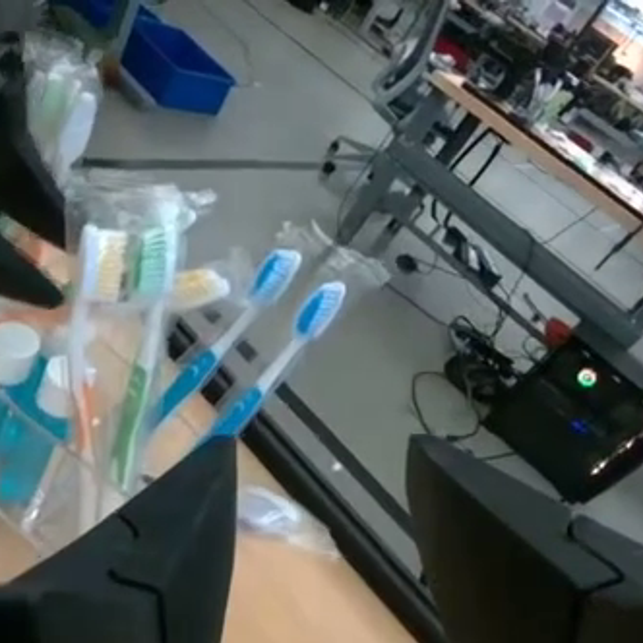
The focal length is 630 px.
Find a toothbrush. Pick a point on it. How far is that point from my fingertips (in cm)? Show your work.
Where the fingertips would meet: pixel (321, 460), depth ≈ 10.9 cm
Toothbrush: pixel (281, 264), depth ≈ 28.3 cm
Ahead = object depth - fingertip depth = 28.3 - 10.9 = 17.4 cm
Right of the fingertips ≈ -0.1 cm
Down from the fingertips ≈ -5.9 cm
Total distance = √(ahead² + right² + down²) = √(17.4² + (-0.1)² + (-5.9)²) = 18.4 cm
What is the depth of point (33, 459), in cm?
30.6
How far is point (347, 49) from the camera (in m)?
5.115
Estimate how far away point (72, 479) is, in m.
0.296
